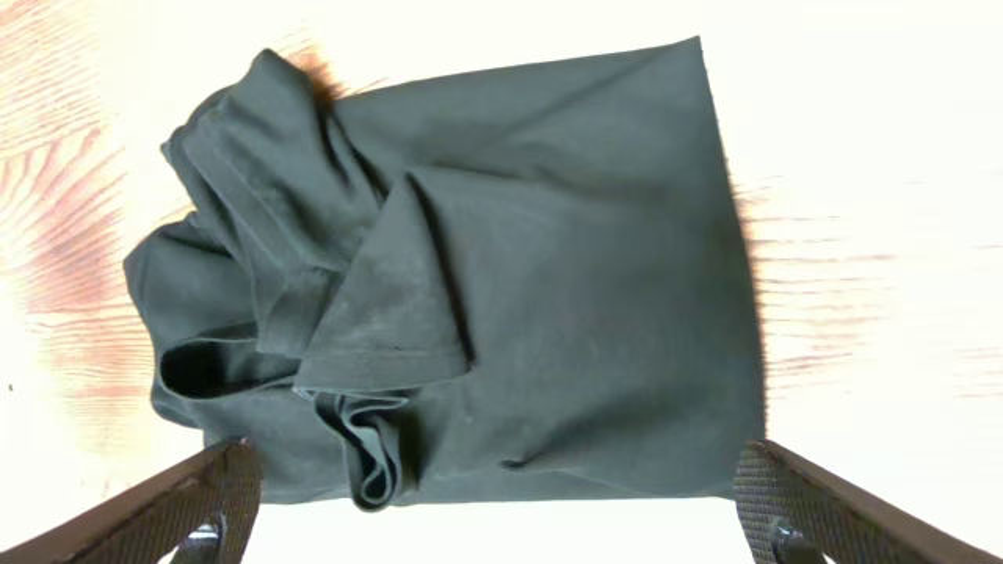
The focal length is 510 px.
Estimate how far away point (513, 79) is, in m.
0.237
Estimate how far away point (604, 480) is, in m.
0.254
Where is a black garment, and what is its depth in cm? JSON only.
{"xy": [444, 292], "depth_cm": 24.8}
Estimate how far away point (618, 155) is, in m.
0.230
